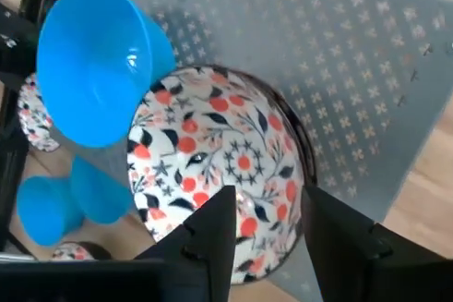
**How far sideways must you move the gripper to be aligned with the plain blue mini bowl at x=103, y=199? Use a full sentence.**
The lateral shift required before the jaws line up with the plain blue mini bowl at x=103, y=199 is 235 millimeters to the left.

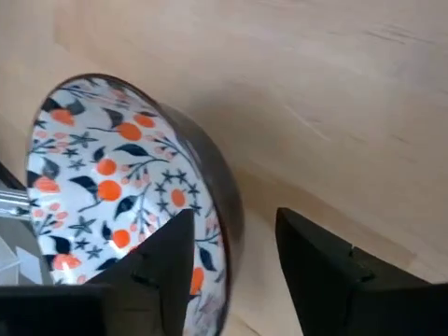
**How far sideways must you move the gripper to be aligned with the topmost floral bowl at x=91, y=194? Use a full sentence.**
The lateral shift required before the jaws line up with the topmost floral bowl at x=91, y=194 is 73 millimeters to the left.

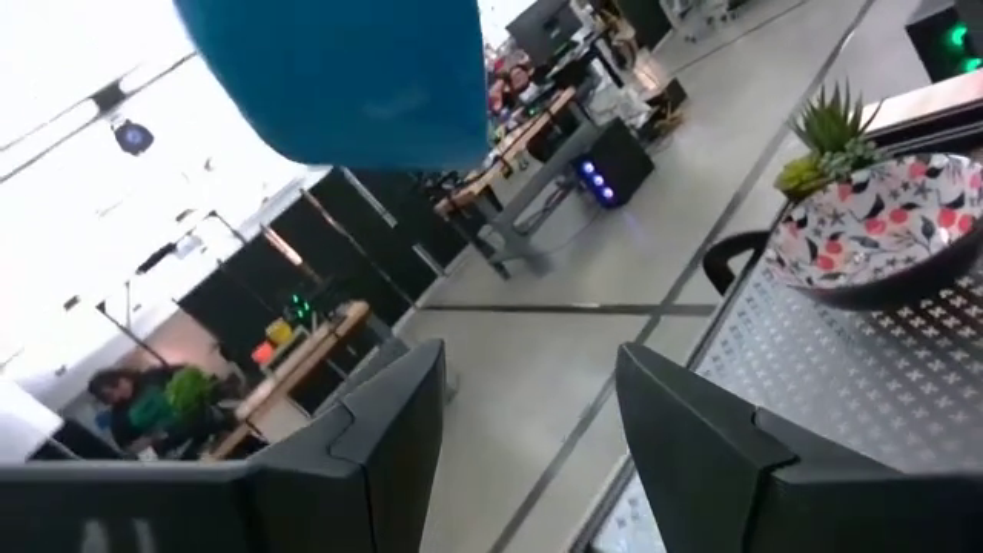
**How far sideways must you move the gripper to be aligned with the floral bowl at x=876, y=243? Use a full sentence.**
The lateral shift required before the jaws line up with the floral bowl at x=876, y=243 is 245 millimeters to the right.

